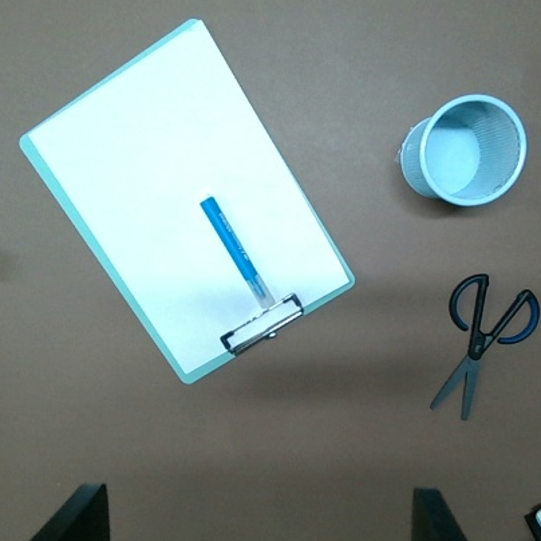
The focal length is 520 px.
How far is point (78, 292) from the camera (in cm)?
55.8
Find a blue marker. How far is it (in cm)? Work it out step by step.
Pixel: (217, 217)
Edges: (205, 199), (269, 306)
Span in the image = √((269 - 205)² + (306 - 199)²) = 125 px
Actual span ≈ 12.9 cm
Depth = focal length × actual span / span in the image = 520 × 12.9 / 125 = 53.7 cm
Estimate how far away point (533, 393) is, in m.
0.575
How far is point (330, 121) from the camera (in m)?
0.520
